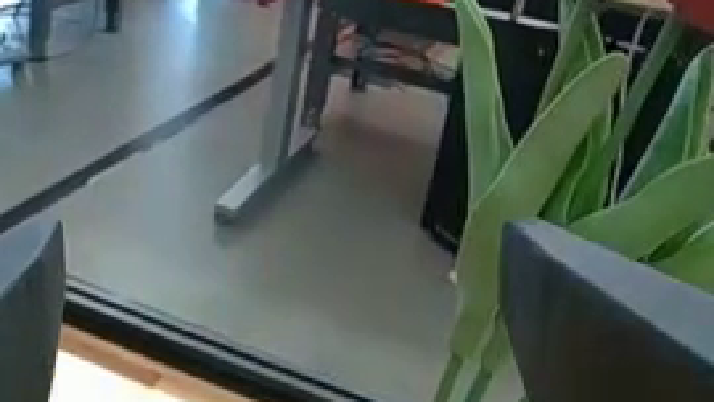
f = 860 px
Query: What is the distance between the camera and point x=276, y=363?
Result: 0.52 metres.
Query: Tell me the distance between point x=191, y=130 and point x=278, y=170.
Result: Straight line: 0.44 metres.
Query: At what distance from the camera does point x=278, y=170 appear?
Result: It's roughly 2.63 metres from the lens.
